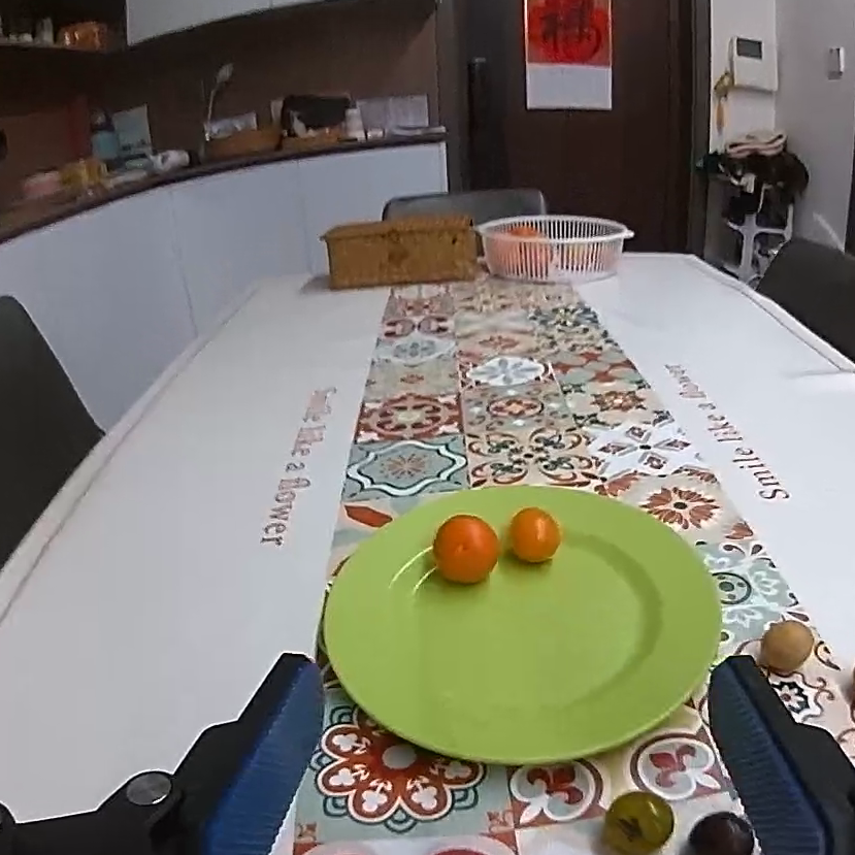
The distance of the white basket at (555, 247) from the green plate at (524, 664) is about 0.80 meters.
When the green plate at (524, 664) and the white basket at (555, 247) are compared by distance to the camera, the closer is the green plate.
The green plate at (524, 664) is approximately 0.22 meters in width.
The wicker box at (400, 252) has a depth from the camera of 0.99 meters.
